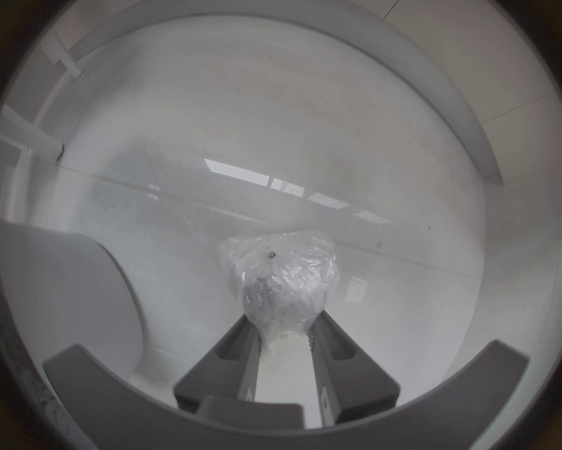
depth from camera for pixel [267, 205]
Around 14.3 centimetres
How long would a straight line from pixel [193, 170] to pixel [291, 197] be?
Around 10.2 centimetres
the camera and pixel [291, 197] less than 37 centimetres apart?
Yes
